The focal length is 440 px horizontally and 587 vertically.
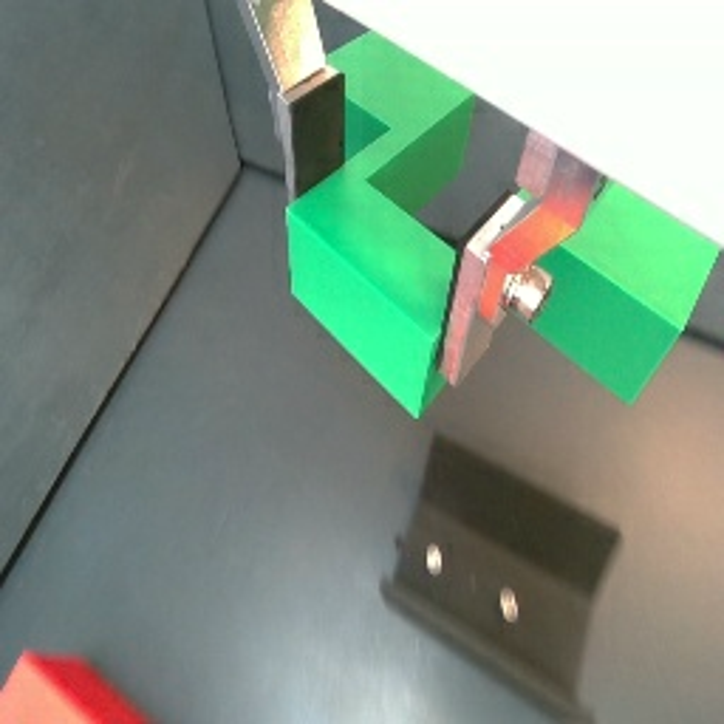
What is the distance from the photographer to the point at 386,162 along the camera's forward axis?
17.5 cm

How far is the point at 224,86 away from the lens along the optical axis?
1.505ft

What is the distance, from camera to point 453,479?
0.996 feet

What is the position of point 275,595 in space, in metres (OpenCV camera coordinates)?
(-0.055, 0.122, 0.312)

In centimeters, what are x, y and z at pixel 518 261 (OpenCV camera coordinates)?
(4.1, -1.9, 10.9)

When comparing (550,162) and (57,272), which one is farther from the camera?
(57,272)

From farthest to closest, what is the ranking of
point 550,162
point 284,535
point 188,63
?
point 188,63
point 284,535
point 550,162

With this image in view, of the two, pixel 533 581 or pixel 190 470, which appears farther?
pixel 190 470

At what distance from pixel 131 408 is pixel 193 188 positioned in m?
0.171

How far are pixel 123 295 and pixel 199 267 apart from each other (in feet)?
0.237

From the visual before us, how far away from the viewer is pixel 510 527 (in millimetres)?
299

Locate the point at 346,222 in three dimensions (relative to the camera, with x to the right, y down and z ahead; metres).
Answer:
(-0.002, -0.038, 0.156)

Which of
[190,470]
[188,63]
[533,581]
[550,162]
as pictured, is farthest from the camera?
[188,63]

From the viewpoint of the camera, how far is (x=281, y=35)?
13.9 cm

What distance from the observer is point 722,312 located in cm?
32.6

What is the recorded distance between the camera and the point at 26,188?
0.351 metres

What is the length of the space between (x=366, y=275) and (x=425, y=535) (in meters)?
0.201

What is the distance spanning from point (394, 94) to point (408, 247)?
79 mm

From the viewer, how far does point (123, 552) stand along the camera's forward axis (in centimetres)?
33.9

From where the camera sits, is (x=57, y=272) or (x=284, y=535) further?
(x=57, y=272)

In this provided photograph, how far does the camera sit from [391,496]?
0.327 meters

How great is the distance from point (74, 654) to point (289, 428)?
195mm

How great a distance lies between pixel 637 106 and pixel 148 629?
1.176 ft
